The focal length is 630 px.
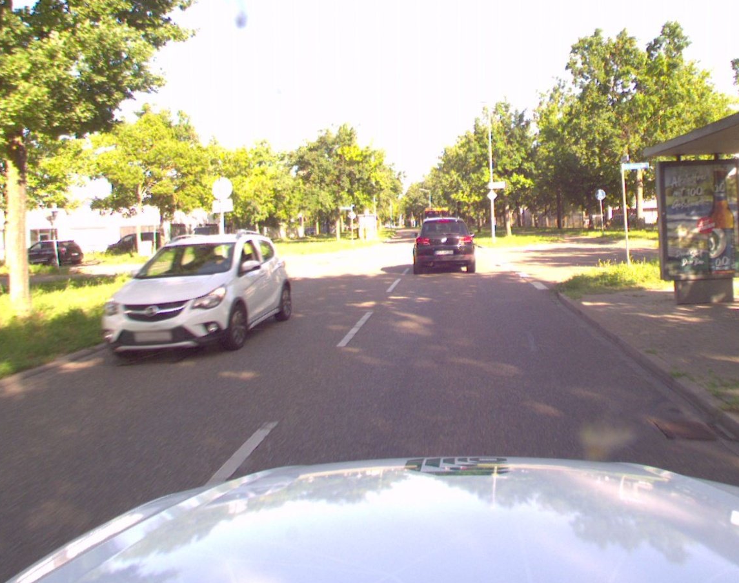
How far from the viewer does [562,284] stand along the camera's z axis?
13097 millimetres

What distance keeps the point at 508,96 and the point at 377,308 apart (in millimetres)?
34256

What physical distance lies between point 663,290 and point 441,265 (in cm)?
738

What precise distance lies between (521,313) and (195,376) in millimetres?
5413

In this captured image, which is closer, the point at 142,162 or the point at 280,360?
the point at 280,360

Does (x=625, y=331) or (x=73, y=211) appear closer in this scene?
(x=625, y=331)

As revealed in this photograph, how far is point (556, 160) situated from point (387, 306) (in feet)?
131

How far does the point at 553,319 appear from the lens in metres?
9.57

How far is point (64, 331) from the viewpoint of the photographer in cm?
1051

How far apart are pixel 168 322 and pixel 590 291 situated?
24.8ft

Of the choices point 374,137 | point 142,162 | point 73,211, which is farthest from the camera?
point 374,137

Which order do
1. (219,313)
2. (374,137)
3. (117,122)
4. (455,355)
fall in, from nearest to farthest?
(455,355) → (219,313) → (117,122) → (374,137)

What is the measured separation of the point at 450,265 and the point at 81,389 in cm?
1219

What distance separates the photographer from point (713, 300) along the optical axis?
939 centimetres

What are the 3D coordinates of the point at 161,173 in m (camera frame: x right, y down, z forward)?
(-11.92, -6.93, 38.02)

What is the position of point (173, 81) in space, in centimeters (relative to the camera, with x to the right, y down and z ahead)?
(-402, -437, 1334)

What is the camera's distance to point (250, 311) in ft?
29.4

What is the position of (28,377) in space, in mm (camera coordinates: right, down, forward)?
(-3905, 950, 8055)

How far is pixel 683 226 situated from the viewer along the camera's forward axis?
30.7 ft

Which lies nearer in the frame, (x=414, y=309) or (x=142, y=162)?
(x=414, y=309)

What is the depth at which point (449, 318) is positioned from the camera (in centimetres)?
1011

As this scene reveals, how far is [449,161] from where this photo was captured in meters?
55.8

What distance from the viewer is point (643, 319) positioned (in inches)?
337
